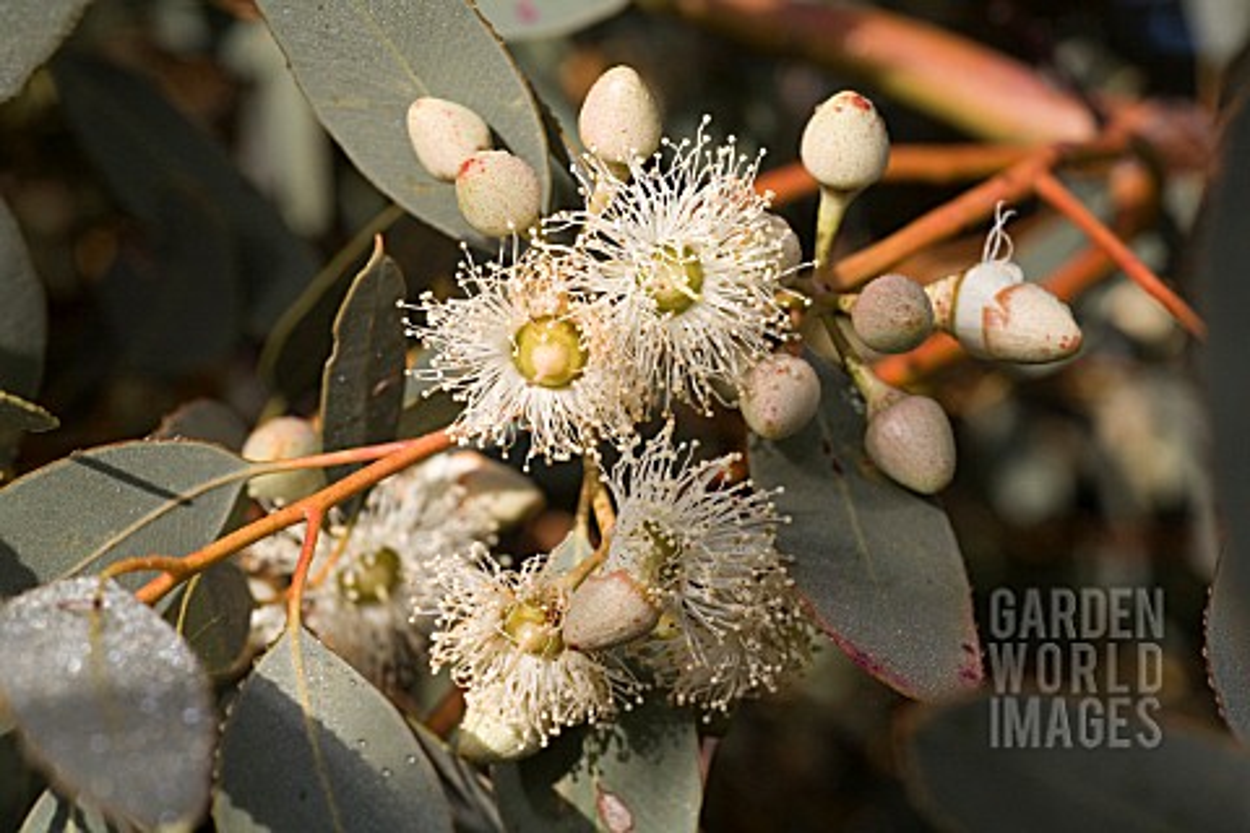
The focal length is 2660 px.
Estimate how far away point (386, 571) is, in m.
0.274
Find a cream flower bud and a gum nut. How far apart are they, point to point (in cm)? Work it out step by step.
Cream flower bud: pixel (1003, 316), depth ≈ 23.9 cm
Gum nut: pixel (845, 144), depth ≈ 24.6 cm
Gap across the image ≈ 2.1 cm
Depth gap = 24.6 - 23.9 = 0.7 cm
Total distance = √(gap across the image² + depth gap²) = √(2.1² + 0.7²) = 2.2 cm
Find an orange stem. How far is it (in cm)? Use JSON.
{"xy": [292, 514], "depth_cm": 23.7}
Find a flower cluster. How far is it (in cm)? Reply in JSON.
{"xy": [615, 305], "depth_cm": 24.0}
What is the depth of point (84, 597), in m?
0.215
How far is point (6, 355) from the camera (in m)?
0.271
